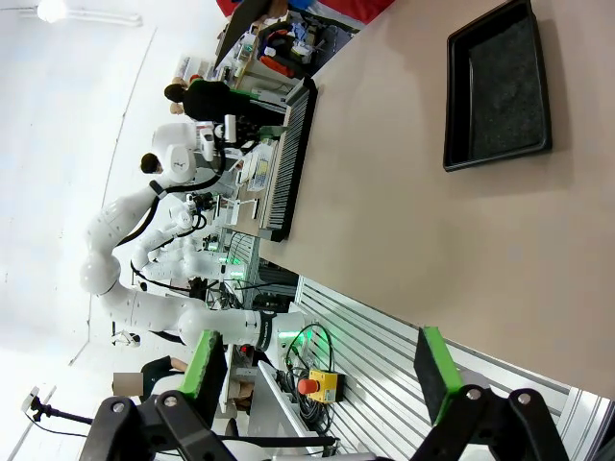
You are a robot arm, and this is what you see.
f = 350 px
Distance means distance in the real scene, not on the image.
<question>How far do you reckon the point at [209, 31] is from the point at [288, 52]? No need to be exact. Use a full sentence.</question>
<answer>Going straight from the point at [209, 31] to the point at [288, 52] covers 2.1 m.</answer>
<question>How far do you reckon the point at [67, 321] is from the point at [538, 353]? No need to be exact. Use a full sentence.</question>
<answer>Going straight from the point at [67, 321] to the point at [538, 353] covers 6.3 m.</answer>
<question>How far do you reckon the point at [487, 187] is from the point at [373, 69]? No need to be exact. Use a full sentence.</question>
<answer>Going straight from the point at [487, 187] to the point at [373, 69] covers 0.4 m.</answer>
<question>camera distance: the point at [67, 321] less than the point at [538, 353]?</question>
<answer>No</answer>
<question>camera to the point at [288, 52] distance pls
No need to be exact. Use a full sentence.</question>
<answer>The point at [288, 52] has a depth from the camera of 3.6 m.</answer>
